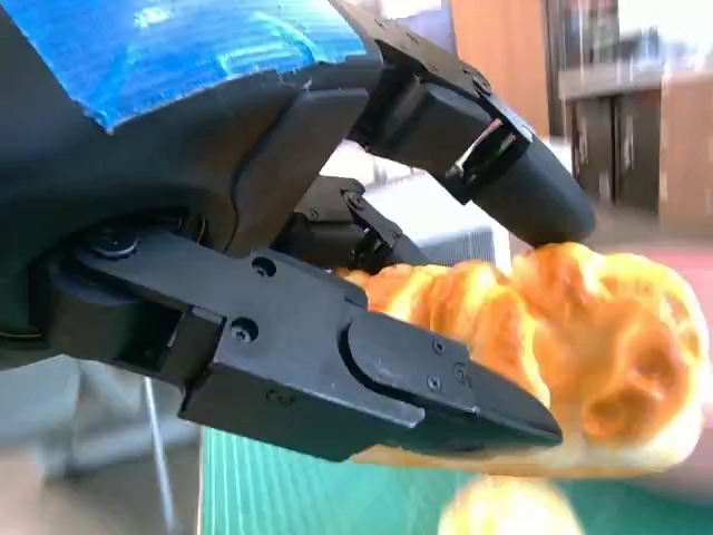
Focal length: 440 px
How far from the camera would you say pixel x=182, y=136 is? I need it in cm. 5.6 centimetres.
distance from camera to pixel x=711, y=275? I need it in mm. Pixel x=711, y=275 sits about 337 millimetres away.
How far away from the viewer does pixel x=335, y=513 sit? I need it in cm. The camera is 29.2 centimetres from pixel x=335, y=513.
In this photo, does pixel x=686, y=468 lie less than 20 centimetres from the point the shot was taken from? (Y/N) N
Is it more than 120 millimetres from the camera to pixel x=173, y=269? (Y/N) N
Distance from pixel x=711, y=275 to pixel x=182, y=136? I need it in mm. Close to 411 millimetres.
